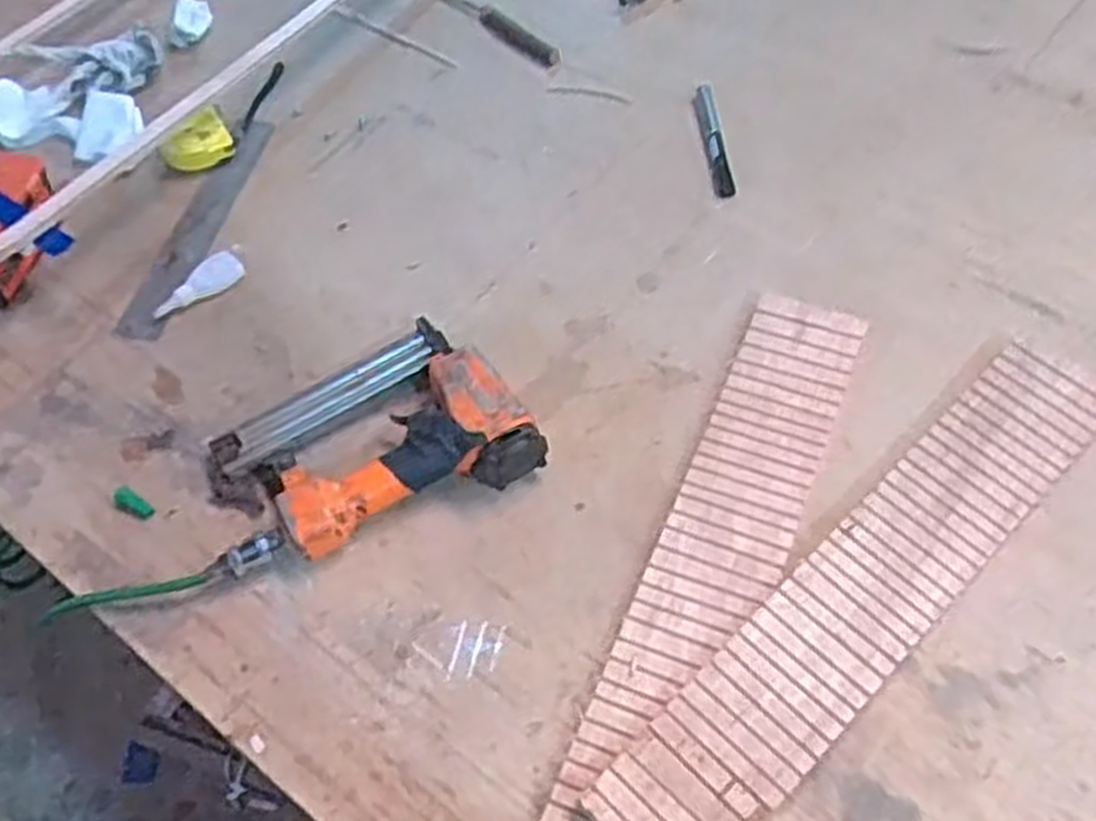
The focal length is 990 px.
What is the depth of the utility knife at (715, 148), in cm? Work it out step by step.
Opposite edges: (700, 84), (727, 198)
True size across the view ≈ 11.4 cm
Apparent size = √((727 - 700)² + (198 - 84)²) = 117 px
Distance from the camera = focal length × true size / apparent size = 990 × 11.4 / 117 = 96.5 cm
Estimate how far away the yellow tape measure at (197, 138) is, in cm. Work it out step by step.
Opposite edges: (163, 162), (228, 127)
True size across the view ≈ 7.3 cm
Apparent size = √((228 - 163)² + (162 - 127)²) = 74 px
Distance from the camera = focal length × true size / apparent size = 990 × 7.3 / 74 = 97.7 cm
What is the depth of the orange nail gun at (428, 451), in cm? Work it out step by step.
Opposite edges: (281, 525), (511, 389)
True size across the view ≈ 20.8 cm
Apparent size = √((511 - 281)² + (525 - 389)²) = 267 px
Distance from the camera = focal length × true size / apparent size = 990 × 20.8 / 267 = 77.1 cm
